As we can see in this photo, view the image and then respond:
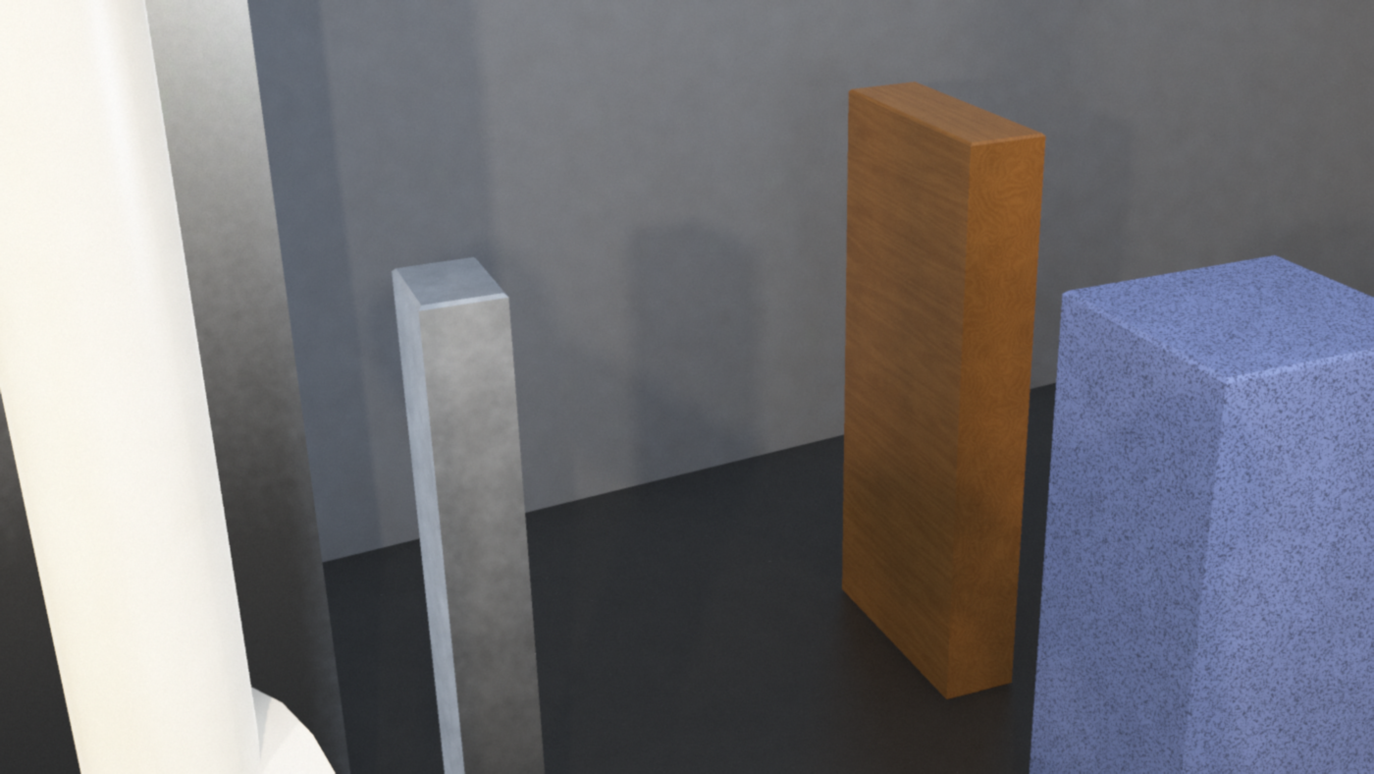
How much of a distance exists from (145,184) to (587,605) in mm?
2461

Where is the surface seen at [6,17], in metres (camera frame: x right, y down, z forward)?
(-0.209, -0.114, 0.493)

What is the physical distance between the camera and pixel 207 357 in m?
1.817

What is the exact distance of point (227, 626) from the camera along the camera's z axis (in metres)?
0.610

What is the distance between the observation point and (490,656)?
177.1 centimetres

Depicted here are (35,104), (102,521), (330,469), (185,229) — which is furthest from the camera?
(330,469)

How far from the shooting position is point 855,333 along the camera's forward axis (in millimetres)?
2733

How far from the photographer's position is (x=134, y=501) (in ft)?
1.849

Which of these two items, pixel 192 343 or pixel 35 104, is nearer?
pixel 35 104

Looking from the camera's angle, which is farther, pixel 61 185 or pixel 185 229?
pixel 185 229

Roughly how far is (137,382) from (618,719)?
214.0 centimetres

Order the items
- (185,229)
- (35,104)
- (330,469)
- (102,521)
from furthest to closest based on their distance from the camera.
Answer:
(330,469), (185,229), (102,521), (35,104)

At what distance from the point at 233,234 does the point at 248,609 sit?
47.3cm

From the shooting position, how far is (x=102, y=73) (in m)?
0.512

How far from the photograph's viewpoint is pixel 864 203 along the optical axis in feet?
8.591

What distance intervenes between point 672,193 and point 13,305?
8.823ft

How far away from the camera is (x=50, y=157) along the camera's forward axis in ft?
1.676

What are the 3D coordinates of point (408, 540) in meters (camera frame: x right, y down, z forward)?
(-0.555, 0.306, 3.195)

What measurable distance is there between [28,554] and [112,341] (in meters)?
1.415

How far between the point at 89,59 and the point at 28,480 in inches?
6.11

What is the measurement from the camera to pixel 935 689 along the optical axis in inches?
105.22

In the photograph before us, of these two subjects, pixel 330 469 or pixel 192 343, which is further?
pixel 330 469

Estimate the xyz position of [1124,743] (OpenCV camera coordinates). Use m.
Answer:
(0.444, 0.362, 1.629)
